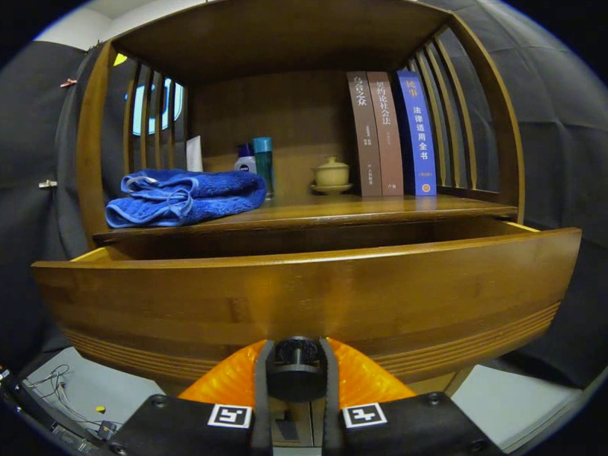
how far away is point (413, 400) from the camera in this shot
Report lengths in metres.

0.059 m

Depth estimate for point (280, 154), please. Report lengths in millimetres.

541 mm

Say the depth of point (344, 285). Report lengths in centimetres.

13.2 cm

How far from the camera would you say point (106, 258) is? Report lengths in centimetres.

23.3 cm

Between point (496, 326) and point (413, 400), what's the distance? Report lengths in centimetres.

13.9 cm

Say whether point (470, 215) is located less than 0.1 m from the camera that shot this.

nope

